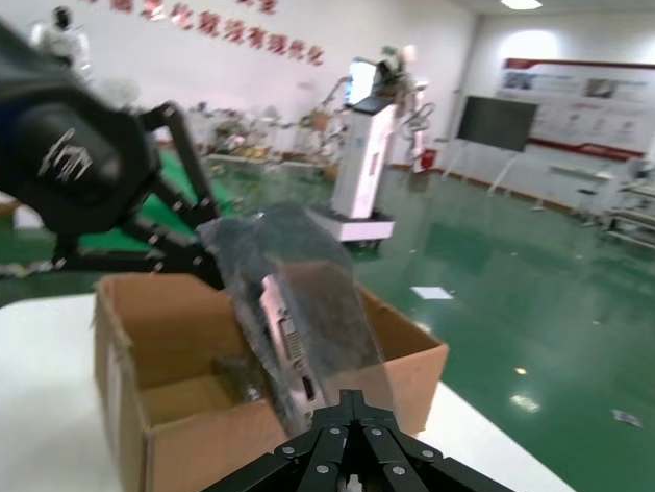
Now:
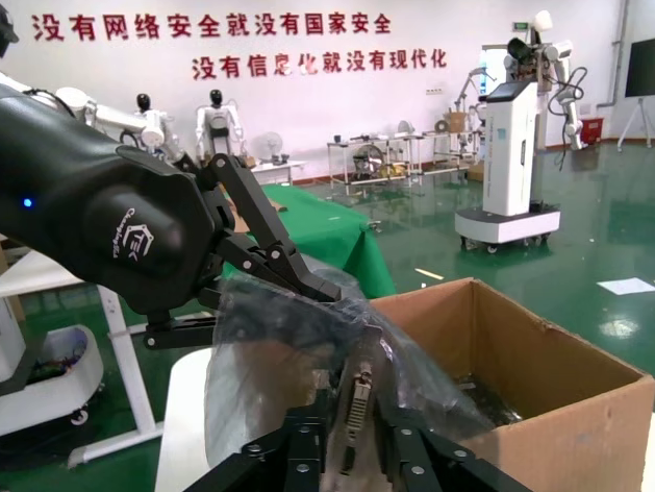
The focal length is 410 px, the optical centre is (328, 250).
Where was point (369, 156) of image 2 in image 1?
[232, 133]
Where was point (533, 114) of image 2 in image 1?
[387, 132]
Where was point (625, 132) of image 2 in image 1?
[450, 167]
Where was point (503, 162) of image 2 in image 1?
[356, 168]
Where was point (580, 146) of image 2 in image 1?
[418, 170]
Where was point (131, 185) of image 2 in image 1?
[73, 107]
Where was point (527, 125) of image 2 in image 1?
[381, 141]
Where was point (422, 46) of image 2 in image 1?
[303, 38]
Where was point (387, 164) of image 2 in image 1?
[249, 145]
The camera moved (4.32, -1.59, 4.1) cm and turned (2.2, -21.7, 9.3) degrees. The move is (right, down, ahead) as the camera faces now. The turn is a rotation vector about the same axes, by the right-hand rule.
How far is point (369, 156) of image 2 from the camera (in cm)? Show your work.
In image 1: (232, 133)
Lens distortion: small
Without the rotation = (232, 133) rotated by (-2.2, 21.7, -9.3) degrees = (373, 156)
Parallax in x = 373 - 369 = 4 px, too small to triangulate
Estimated depth ~ 560.8 cm
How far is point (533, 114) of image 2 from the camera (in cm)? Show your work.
In image 1: (387, 132)
Lens distortion: small
Without the rotation = (387, 132) rotated by (-2.2, 21.7, -9.3) degrees = (538, 112)
Parallax in x = 538 - 533 = 5 px, too small to triangulate
Estimated depth ~ 278.0 cm
